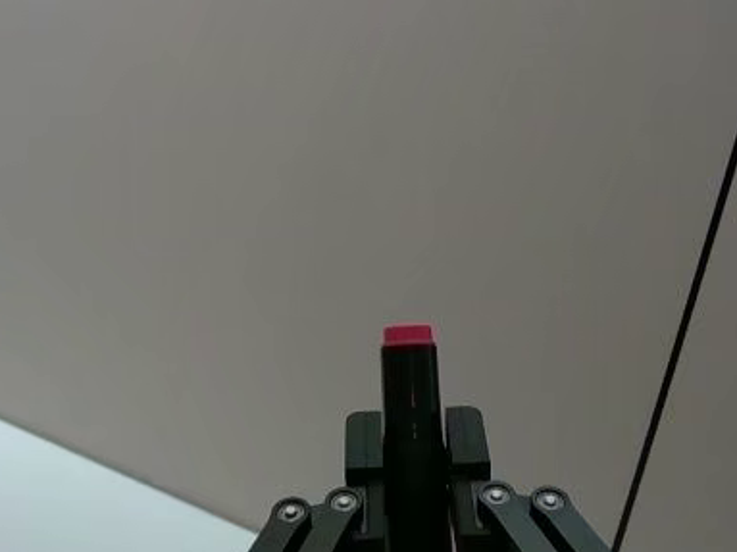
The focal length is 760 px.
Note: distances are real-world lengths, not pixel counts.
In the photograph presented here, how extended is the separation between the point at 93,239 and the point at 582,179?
12.76 inches

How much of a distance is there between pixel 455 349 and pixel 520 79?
155 mm

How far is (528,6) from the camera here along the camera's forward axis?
14.63 inches

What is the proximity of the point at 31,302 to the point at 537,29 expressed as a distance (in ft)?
1.30

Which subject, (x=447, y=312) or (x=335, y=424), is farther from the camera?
(x=335, y=424)

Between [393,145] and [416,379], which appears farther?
[393,145]

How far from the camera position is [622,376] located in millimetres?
402

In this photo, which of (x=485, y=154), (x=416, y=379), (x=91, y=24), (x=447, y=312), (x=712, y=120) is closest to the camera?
(x=416, y=379)

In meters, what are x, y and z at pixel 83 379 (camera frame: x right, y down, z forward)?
(-0.201, 0.072, 0.550)

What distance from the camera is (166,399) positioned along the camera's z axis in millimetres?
526

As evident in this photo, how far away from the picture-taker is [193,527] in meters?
0.51

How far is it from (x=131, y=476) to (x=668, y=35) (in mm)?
449

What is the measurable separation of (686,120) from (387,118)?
15.6 cm

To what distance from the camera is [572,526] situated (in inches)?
5.45

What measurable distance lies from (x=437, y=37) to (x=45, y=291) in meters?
0.33

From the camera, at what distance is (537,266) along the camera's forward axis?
405mm

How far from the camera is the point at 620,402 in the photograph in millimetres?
406

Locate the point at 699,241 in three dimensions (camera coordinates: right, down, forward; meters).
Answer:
(0.164, -0.017, 0.369)

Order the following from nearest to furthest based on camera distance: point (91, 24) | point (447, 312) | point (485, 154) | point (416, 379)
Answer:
point (416, 379)
point (485, 154)
point (447, 312)
point (91, 24)

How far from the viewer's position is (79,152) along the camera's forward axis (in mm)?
502

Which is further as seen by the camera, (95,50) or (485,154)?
(95,50)

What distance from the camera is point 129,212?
1.639ft

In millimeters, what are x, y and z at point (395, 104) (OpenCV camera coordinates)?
(15, -95, 413)
